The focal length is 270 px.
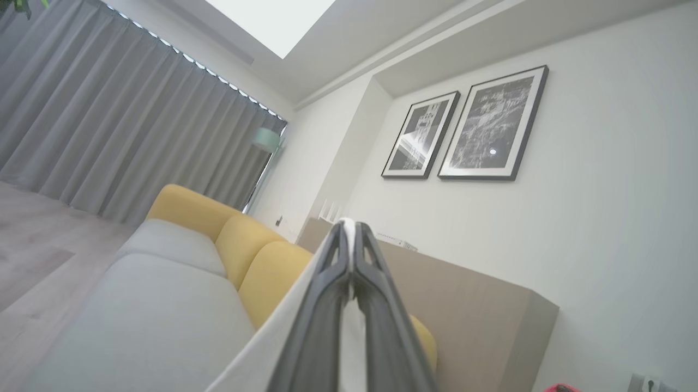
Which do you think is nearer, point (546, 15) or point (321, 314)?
point (321, 314)

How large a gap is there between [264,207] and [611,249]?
2801mm

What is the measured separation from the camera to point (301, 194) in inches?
90.46

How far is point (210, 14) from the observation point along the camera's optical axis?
277.4cm

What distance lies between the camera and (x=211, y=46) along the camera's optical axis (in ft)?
10.728

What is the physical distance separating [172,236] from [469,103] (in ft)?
7.141

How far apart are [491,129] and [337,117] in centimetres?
142.3

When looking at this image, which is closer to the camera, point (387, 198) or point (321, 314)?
point (321, 314)

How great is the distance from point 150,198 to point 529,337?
370.0cm

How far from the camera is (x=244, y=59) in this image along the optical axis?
3.330 m

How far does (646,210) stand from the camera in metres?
0.794

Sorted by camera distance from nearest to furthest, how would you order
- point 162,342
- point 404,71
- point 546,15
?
point 162,342, point 546,15, point 404,71

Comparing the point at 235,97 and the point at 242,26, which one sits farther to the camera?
the point at 235,97

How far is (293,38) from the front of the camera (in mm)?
2542

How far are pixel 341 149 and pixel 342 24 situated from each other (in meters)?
1.077

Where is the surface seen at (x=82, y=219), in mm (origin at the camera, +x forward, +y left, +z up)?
(2430, 2545, -109)

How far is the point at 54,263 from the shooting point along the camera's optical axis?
4.808ft

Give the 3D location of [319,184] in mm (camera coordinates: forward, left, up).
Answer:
(2104, 235, 182)

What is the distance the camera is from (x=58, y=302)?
1.166m

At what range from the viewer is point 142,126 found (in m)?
2.968

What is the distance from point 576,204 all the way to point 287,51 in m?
2.826

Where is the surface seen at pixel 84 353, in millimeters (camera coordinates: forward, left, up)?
(539, 571, -316)

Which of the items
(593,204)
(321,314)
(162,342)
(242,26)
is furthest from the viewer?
(242,26)
